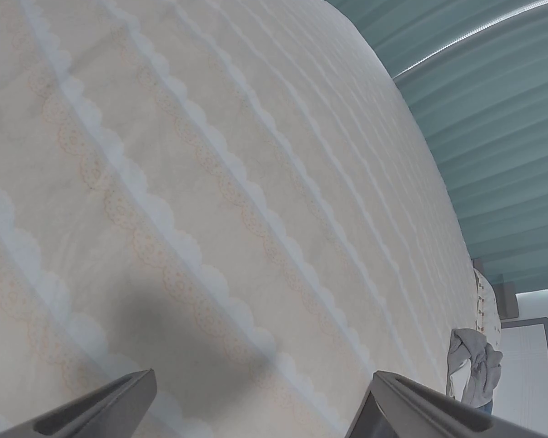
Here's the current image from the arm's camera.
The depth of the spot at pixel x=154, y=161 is 15cm.
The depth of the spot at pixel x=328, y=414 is 17cm.
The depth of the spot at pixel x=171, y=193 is 15cm.
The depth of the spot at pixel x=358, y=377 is 21cm.
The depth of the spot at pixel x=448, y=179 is 131cm.
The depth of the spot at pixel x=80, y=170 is 11cm.
